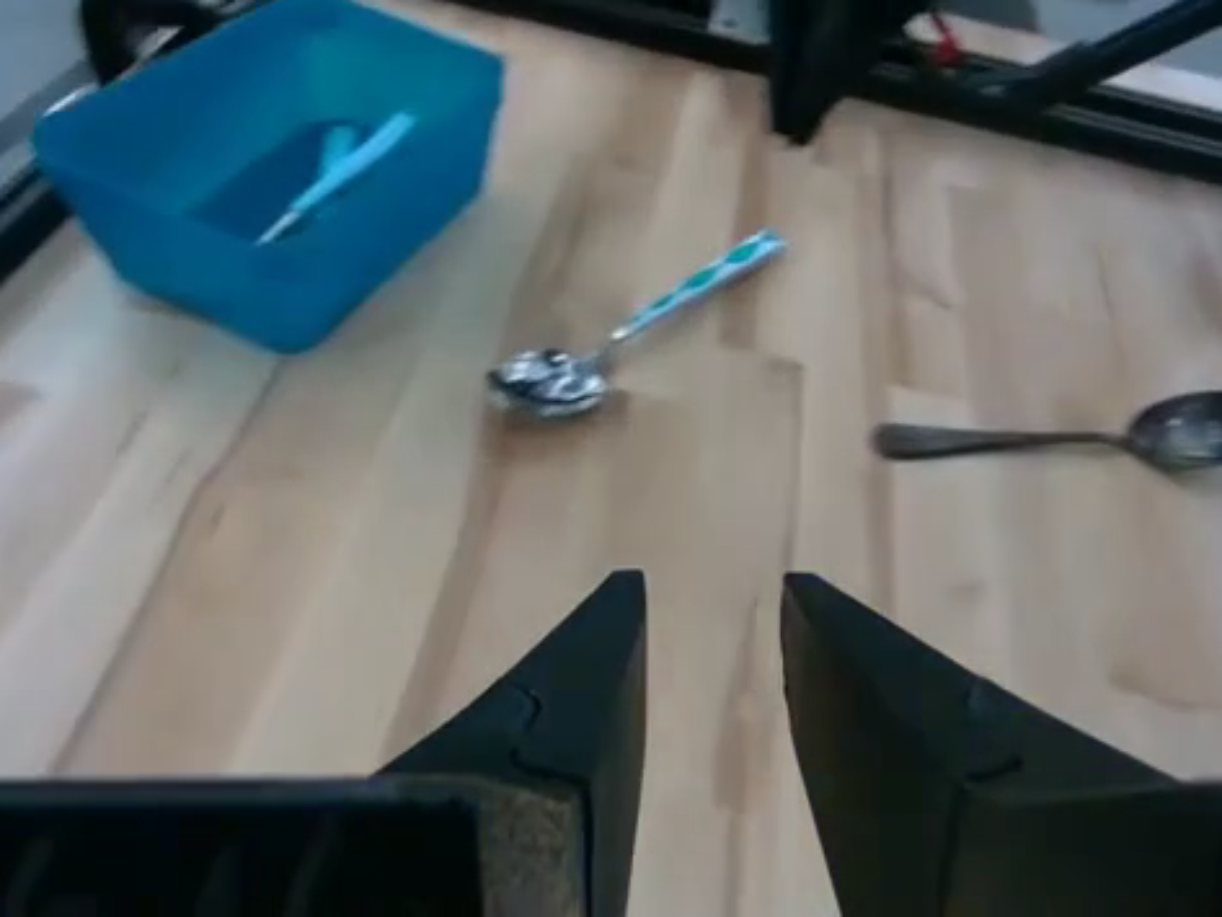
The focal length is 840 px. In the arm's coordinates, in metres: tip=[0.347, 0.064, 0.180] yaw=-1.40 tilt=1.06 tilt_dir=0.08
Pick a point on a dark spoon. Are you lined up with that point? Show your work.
Dark spoon: at (1197, 430)
Where the gripper would land, going straight down: below the picture
Error right in the picture ≈ 0.284 m
Error up in the picture ≈ 0.212 m
Picture right, in the arm's axes = (cos(yaw), sin(yaw)) = (cos(-1.40), sin(-1.40)) = (0.170, -0.985)
Picture up, in the arm's axes = (-sin(yaw), cos(yaw)) = (0.985, 0.170)
Move = error right · picture right + error up · picture up = 0.284 · (0.170, -0.985) + 0.212 · (0.985, 0.170) = (0.257, -0.244) m
New position = tip + move = (0.347, 0.064) + (0.257, -0.244) = (0.604, -0.180) m
Distance to move = √(0.257² + (-0.244)²) = 0.354 m
Lined up (within 0.02 m)? 0.354 ≥ 0.02, so no
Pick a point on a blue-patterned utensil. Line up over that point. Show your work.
Blue-patterned utensil: at (548, 383)
Where the gripper would land, going straight down: below the picture
Error right in the picture ≈ -0.026 m
Error up in the picture ≈ 0.203 m
Picture right, in the arm's axes = (cos(yaw), sin(yaw)) = (cos(-1.40), sin(-1.40)) = (0.170, -0.985)
Picture up, in the arm's axes = (-sin(yaw), cos(yaw)) = (0.985, 0.170)
Move = error right · picture right + error up · picture up = -0.026 · (0.170, -0.985) + 0.203 · (0.985, 0.170) = (0.196, 0.060) m
New position = tip + move = (0.347, 0.064) + (0.196, 0.060) = (0.543, 0.124) m
Distance to move = √(0.196² + 0.060²) = 0.205 m
Lined up before the move (within 0.02 m)? 0.205 ≥ 0.02, so no
